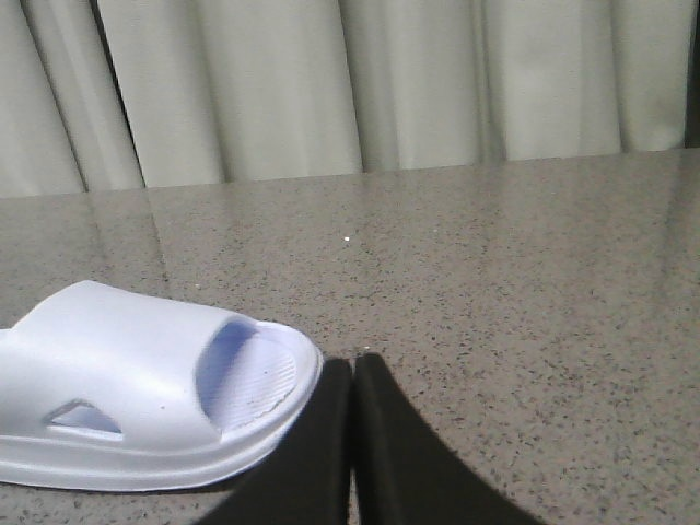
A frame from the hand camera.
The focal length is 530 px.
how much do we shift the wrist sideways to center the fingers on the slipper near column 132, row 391 About 8.6 cm to the left.
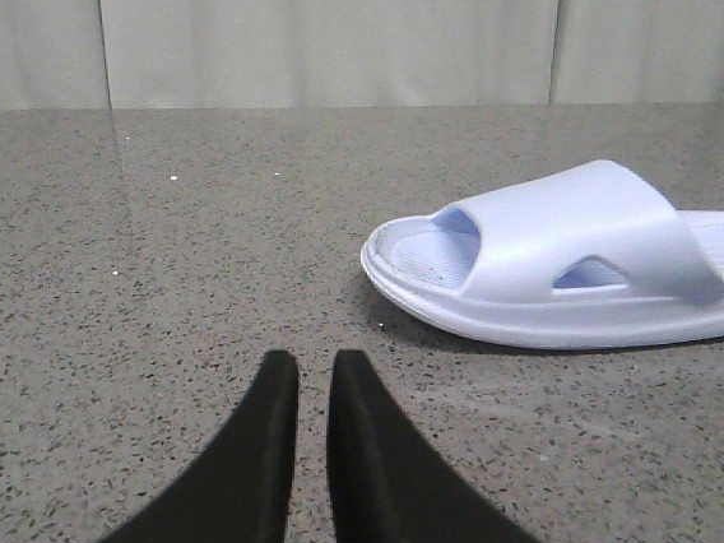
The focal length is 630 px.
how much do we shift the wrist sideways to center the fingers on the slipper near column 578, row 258 About 10.7 cm to the right.
